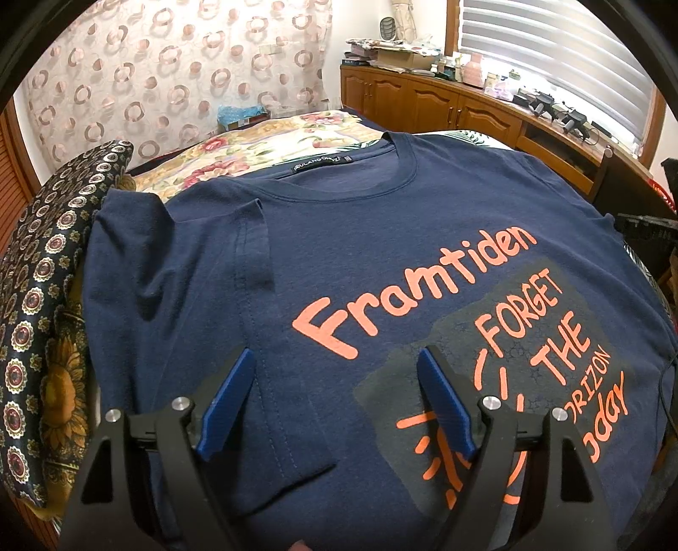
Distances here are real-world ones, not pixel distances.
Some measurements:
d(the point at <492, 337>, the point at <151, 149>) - 2017 mm
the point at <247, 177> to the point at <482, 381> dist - 242 mm
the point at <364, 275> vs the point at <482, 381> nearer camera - The point at <482, 381>
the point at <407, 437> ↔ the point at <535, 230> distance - 204 mm
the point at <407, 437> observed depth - 96 mm
